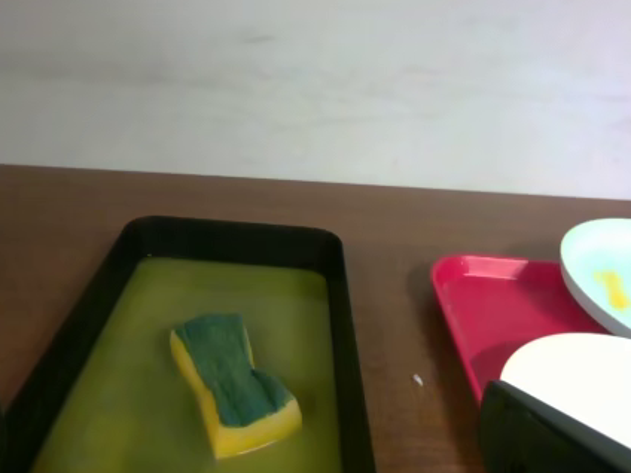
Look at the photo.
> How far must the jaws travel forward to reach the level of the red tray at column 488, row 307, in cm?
26.9
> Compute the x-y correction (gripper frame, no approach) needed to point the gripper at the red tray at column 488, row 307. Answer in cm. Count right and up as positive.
(20.6, -15.6)
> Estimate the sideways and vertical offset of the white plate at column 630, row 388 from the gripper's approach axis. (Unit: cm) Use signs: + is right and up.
(26.4, -16.2)
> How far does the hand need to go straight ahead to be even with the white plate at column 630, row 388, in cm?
17.9
